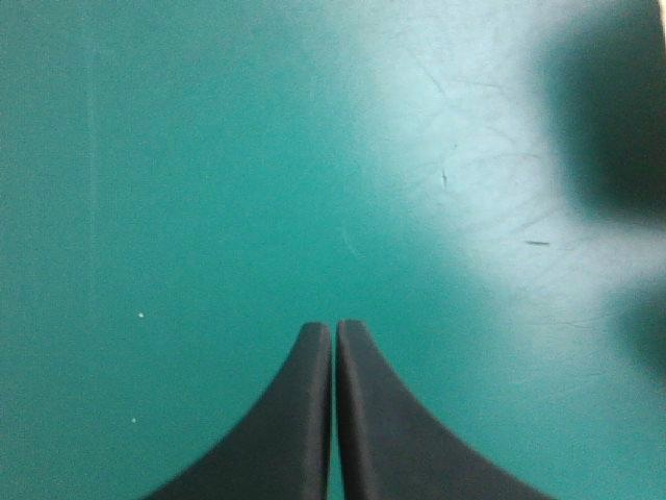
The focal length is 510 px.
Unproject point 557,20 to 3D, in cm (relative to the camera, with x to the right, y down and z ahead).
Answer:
(9.8, -8.8, 22.4)

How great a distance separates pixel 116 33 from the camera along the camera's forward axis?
0.266m

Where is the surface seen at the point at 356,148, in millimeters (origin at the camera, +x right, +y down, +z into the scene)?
(13, -36, 241)

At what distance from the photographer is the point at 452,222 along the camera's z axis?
0.233 m

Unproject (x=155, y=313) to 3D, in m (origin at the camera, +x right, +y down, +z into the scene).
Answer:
(-0.088, 0.045, 0.262)

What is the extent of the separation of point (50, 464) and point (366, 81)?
0.838 ft

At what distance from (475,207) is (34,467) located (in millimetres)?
264

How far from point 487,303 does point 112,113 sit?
20.7 cm

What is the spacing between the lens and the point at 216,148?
0.255 meters

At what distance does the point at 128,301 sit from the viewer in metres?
0.265

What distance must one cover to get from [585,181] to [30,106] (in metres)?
0.276

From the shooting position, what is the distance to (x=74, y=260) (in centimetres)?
27.1

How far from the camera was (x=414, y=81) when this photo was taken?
236 millimetres

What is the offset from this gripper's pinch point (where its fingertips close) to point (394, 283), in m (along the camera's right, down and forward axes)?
(0.029, -0.004, 0.118)

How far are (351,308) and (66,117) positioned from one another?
0.585ft

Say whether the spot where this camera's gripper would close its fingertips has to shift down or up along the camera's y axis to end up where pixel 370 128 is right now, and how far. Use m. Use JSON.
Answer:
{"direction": "up", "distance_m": 0.076}

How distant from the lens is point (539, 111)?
22.6 centimetres

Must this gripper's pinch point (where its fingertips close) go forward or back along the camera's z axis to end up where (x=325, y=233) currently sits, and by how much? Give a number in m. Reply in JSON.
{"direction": "forward", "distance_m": 0.125}

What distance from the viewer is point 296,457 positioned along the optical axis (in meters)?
0.067

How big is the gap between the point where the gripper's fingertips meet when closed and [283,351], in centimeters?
13.4

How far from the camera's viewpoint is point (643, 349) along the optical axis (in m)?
0.219

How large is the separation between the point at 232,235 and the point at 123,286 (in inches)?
2.55
